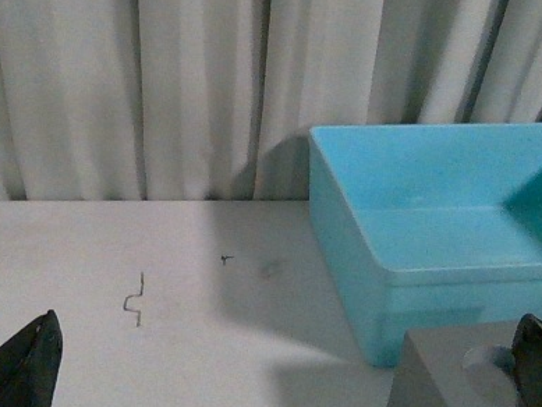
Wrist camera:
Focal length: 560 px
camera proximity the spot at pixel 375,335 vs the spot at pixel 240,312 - the spot at pixel 375,335
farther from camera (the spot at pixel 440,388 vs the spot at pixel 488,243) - the spot at pixel 488,243
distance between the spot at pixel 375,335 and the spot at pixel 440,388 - 9.7 centimetres
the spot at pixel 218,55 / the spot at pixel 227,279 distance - 20.9 centimetres
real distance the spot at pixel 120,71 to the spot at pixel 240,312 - 25.2 centimetres
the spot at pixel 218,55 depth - 52.0 centimetres
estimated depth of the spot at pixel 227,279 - 50.7 centimetres
